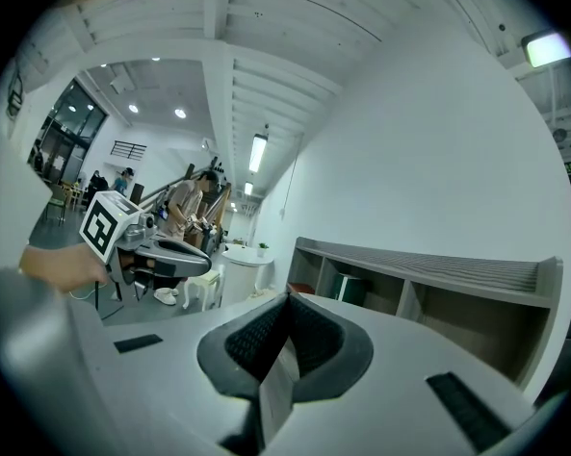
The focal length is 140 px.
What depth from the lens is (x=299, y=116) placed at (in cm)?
164.6

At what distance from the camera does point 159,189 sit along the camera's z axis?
9.095ft

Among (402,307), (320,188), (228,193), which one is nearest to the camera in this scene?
(402,307)

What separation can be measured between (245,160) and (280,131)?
4.643ft

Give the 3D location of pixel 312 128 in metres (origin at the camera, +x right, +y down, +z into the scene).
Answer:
(0.327, -1.243, 1.572)

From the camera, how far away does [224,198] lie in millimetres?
4146

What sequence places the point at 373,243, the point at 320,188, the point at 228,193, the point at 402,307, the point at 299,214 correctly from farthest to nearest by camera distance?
the point at 228,193, the point at 299,214, the point at 320,188, the point at 373,243, the point at 402,307

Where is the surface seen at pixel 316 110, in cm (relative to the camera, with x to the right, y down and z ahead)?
(36.8, -145.6, 146.4)

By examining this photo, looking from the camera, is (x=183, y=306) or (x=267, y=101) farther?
(x=267, y=101)

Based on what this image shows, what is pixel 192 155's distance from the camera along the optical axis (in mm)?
3958

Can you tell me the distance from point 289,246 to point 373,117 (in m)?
1.174

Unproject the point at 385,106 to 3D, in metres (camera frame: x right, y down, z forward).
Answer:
(0.494, -0.607, 0.495)

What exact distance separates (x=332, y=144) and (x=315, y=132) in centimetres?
63.5

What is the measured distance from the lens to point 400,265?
344mm

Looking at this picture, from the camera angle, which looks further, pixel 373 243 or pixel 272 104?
pixel 272 104

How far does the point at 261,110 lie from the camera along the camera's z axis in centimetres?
166.2

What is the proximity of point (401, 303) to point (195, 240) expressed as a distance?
2769mm

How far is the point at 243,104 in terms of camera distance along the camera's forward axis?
1.583 meters

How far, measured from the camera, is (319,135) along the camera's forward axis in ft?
4.261

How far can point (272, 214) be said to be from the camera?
99.42 inches

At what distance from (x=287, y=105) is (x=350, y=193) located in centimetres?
163.1

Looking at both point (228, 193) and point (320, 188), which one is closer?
point (320, 188)

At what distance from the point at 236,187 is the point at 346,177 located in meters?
4.653
